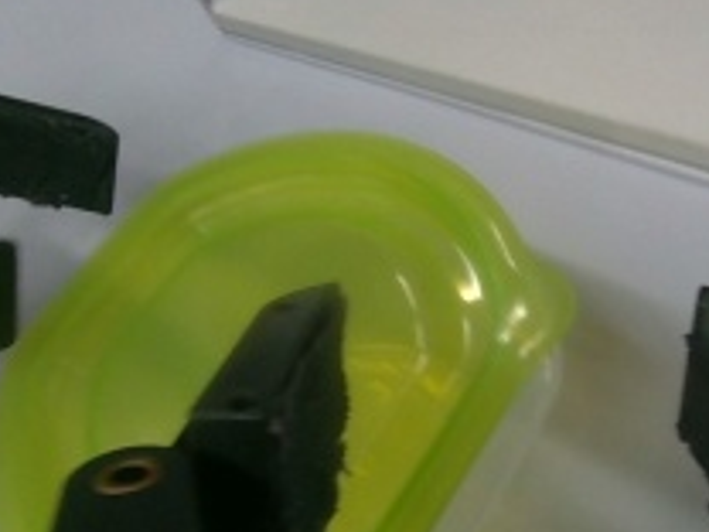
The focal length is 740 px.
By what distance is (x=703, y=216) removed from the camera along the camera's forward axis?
185 millimetres

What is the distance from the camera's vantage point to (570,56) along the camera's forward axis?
220 millimetres

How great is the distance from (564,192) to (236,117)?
13.7cm

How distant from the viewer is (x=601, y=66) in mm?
213

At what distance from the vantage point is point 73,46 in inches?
14.73

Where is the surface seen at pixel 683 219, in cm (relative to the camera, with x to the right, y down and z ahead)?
(8.7, -1.2, 18.7)

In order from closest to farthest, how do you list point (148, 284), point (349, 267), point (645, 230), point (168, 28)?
point (349, 267), point (148, 284), point (645, 230), point (168, 28)

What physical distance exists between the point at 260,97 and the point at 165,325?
0.496 ft

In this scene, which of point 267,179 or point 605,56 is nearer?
point 267,179

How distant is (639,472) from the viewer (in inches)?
6.08

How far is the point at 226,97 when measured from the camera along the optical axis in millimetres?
301

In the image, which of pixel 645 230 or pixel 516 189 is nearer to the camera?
pixel 645 230

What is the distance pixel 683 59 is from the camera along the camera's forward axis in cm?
20.2

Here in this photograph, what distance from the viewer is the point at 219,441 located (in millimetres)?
72

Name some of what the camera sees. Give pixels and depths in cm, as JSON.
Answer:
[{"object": "lid", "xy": [403, 260], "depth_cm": 13.7}]

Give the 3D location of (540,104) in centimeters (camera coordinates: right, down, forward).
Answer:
(5.5, -4.8, 21.7)
